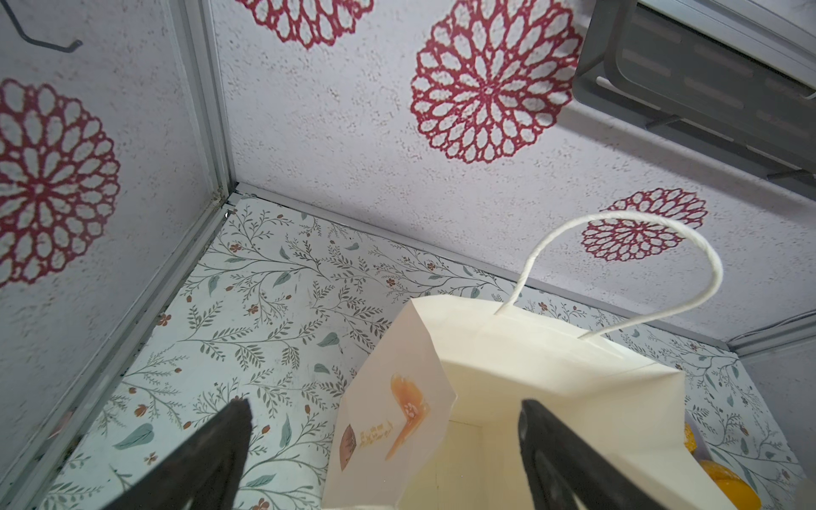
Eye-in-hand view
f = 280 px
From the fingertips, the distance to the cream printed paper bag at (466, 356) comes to 0.163 m.
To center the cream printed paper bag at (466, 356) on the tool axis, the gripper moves 0.071 m to the right and 0.092 m down.
